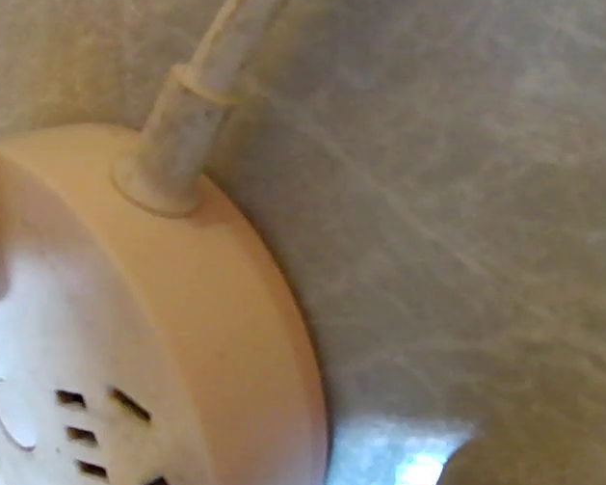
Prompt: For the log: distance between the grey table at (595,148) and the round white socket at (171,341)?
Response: 5.8 cm

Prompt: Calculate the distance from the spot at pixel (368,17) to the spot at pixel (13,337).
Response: 7.4 cm

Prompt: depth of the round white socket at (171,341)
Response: 8.1 cm

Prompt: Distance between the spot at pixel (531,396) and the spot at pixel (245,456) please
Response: 4.1 cm

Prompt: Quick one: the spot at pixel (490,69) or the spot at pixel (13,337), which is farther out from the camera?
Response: The spot at pixel (13,337)

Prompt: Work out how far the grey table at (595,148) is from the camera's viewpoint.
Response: 7.2 cm

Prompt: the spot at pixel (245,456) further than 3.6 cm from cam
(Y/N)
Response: Y

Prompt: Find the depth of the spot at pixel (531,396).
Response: 8.4 cm

